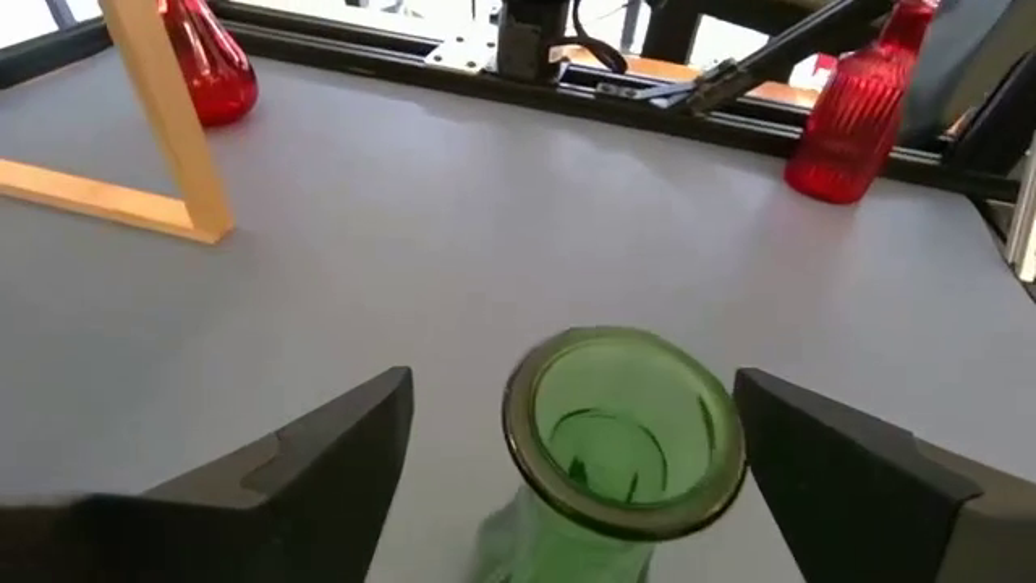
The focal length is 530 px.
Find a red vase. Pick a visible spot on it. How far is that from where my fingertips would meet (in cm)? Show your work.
Where the fingertips would meet: at (571, 388), depth ≈ 11.0 cm
Red vase: at (847, 143), depth ≈ 35.6 cm
Ahead = object depth - fingertip depth = 35.6 - 11.0 = 24.6 cm
Right of the fingertips ≈ 21.2 cm
Down from the fingertips ≈ -12.5 cm
Distance = √(ahead² + right² + down²) = √(24.6² + 21.2² + (-12.5)²) = 34.8 cm
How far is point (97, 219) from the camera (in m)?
0.288
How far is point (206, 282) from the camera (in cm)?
26.2
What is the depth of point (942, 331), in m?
0.288
